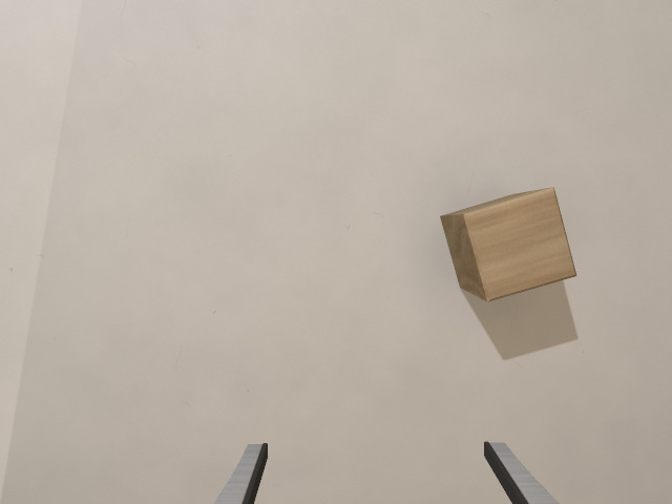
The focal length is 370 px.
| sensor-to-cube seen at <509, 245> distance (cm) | 15 |
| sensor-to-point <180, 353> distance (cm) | 19 |
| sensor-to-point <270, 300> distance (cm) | 19 |
